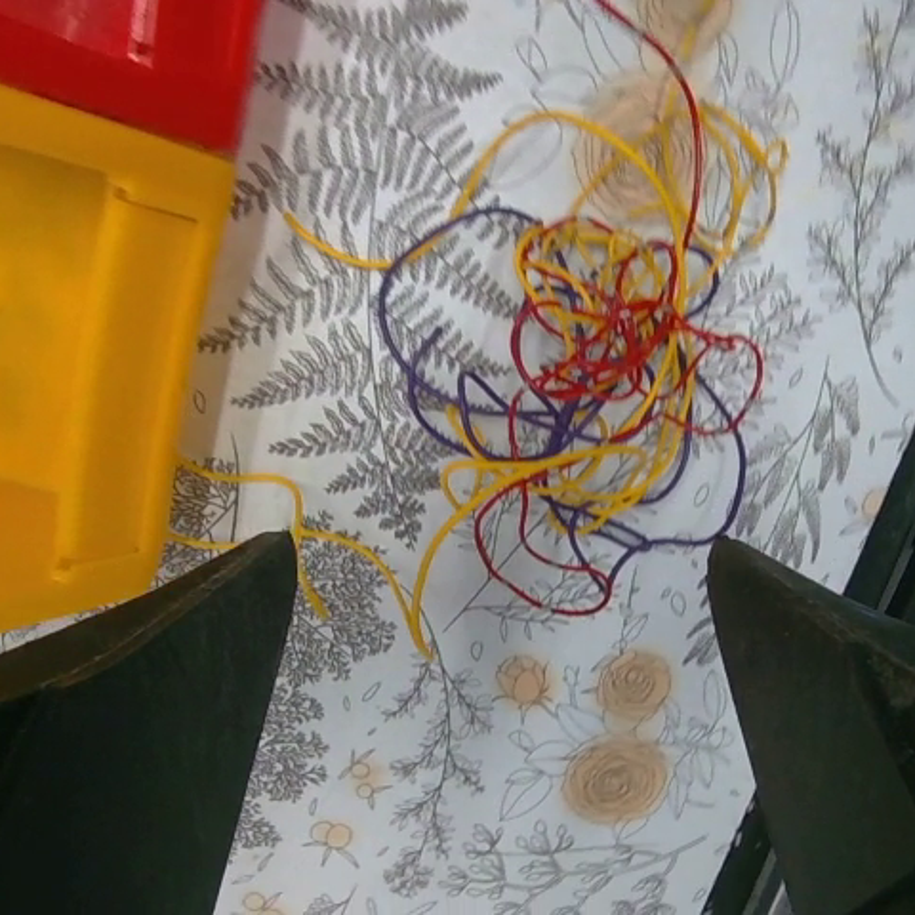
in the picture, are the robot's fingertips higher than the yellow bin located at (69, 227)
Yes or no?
no
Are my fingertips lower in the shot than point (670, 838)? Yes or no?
no
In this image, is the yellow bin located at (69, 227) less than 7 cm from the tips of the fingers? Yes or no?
no
